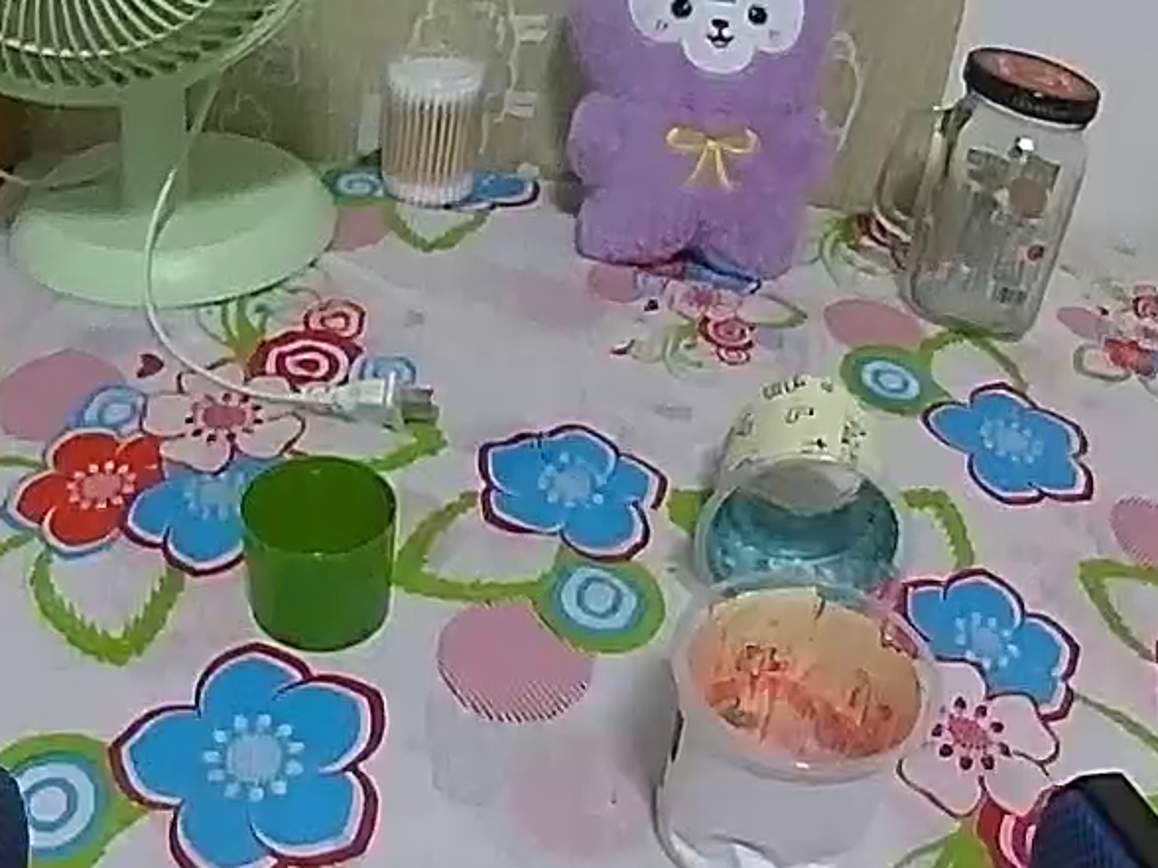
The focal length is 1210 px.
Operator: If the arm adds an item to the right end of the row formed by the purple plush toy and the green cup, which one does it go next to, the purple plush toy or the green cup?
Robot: The purple plush toy.
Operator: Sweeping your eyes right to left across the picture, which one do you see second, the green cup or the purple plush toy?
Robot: The green cup.
